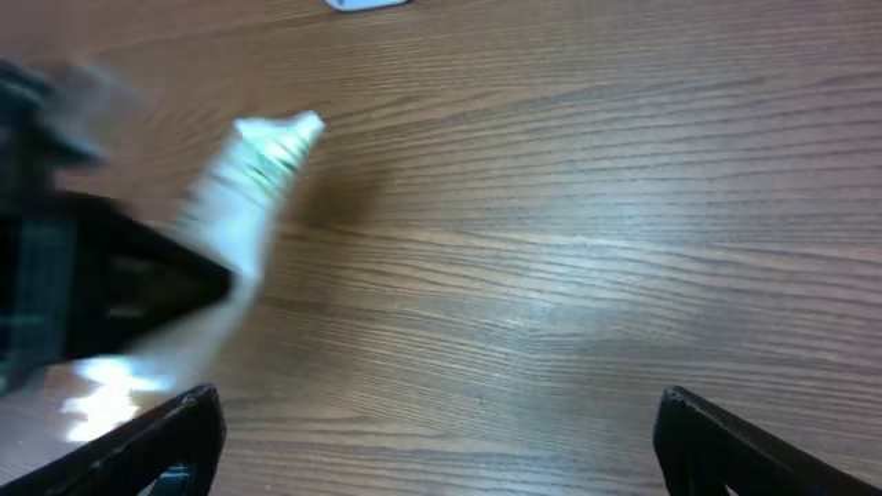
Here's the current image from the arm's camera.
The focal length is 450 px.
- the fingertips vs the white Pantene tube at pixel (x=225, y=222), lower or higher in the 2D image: lower
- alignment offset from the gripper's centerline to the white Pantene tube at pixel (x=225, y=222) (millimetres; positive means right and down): [-128, 27]
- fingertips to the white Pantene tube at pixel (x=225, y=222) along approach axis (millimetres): 176
